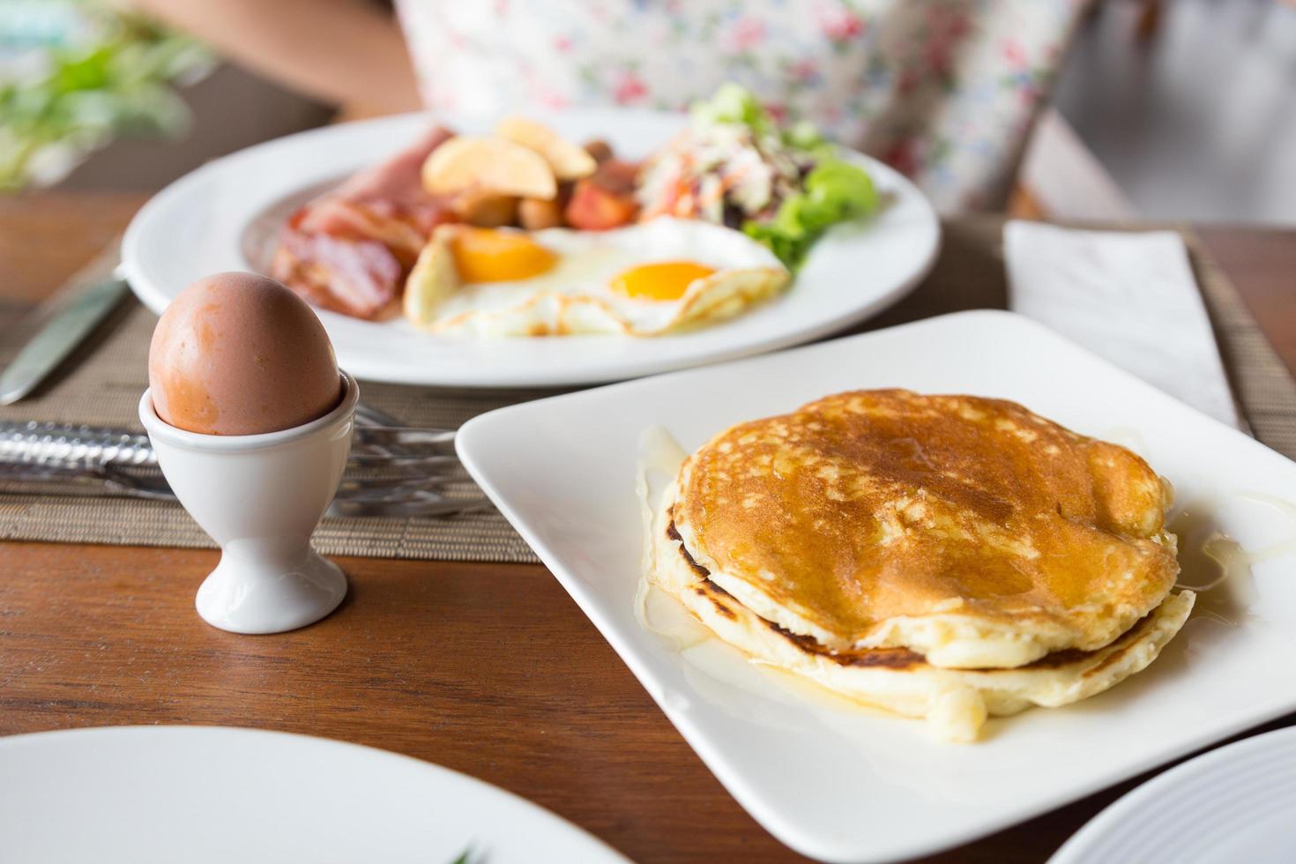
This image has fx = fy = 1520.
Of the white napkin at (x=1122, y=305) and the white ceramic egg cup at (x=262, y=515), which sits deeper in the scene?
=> The white napkin lies farther out.
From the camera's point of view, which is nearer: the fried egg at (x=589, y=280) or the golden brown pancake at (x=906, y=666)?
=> The golden brown pancake is closest.
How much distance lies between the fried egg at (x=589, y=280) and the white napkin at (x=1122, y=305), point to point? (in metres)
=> My estimate is 0.190 m.
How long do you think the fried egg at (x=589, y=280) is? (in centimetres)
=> About 13.5 cm.
